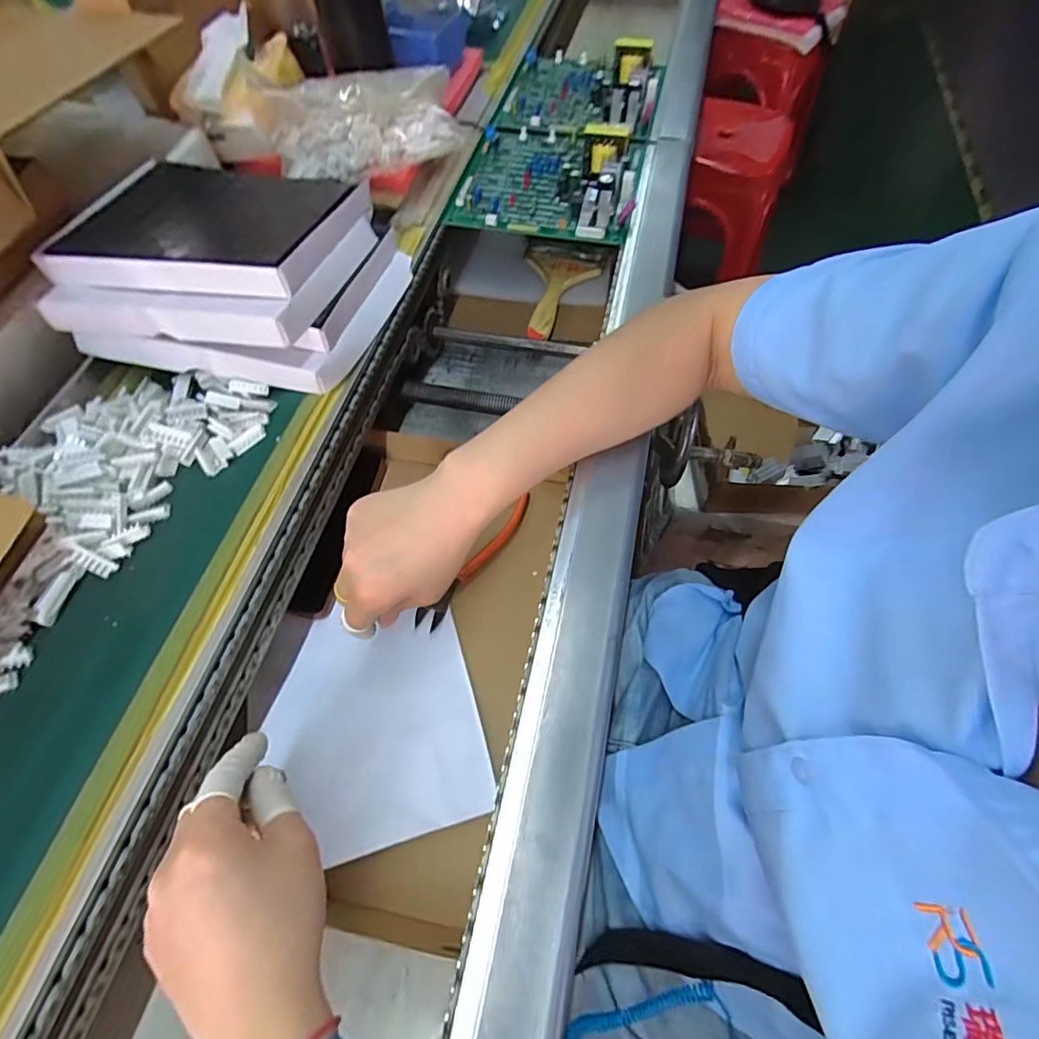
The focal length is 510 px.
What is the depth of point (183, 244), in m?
0.376
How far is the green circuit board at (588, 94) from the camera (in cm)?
59.5
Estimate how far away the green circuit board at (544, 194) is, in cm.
52.2
